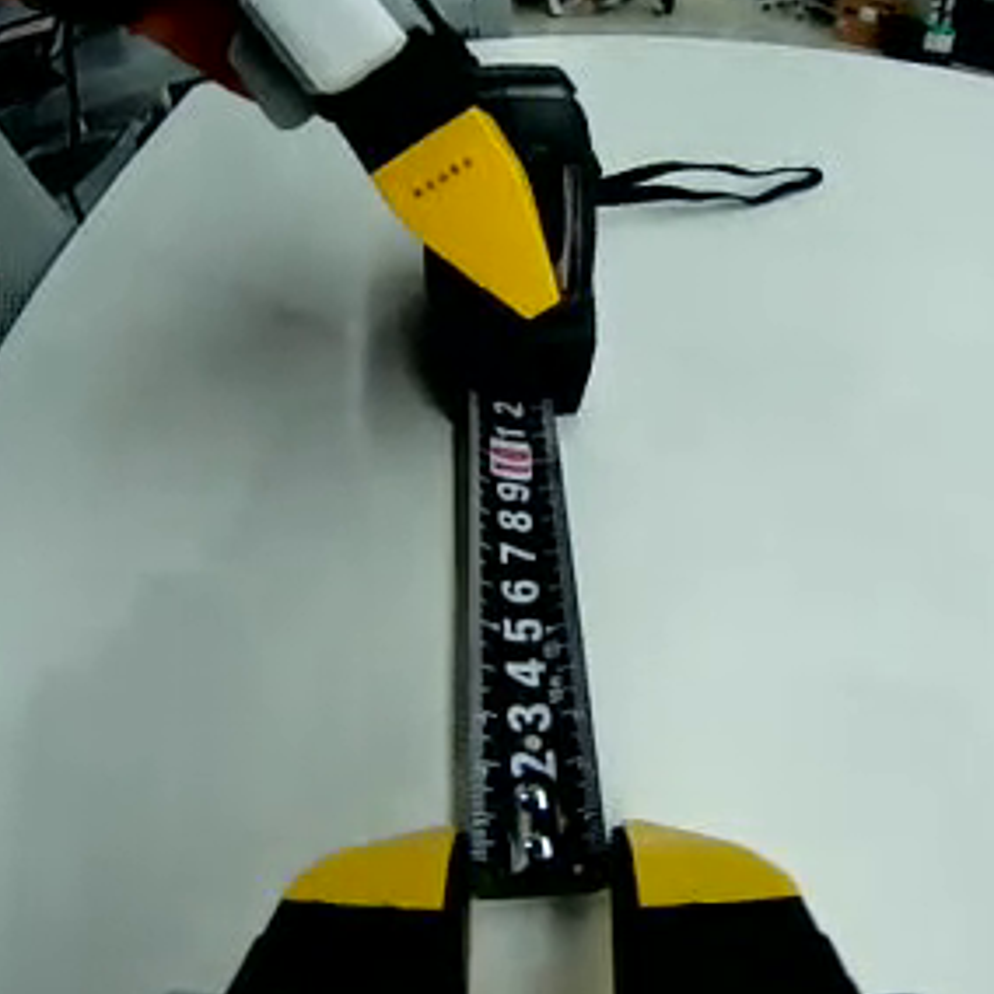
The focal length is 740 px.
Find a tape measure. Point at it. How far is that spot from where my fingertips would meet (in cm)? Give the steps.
Where the fingertips would meet: pixel (570, 818), depth ≈ 12.5 cm
Tape measure: pixel (530, 743), depth ≈ 12.7 cm
Forward = object depth - fingertip depth = 12.7 - 12.5 = 0.2 cm
Right of the fingertips ≈ -0.7 cm
Down from the fingertips ≈ -1.5 cm
Distance = √(forward² + right² + down²) = √(0.2² + (-0.7)² + (-1.5)²) = 1.7 cm
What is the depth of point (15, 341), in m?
0.248
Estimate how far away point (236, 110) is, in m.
0.434
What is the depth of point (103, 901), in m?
0.113
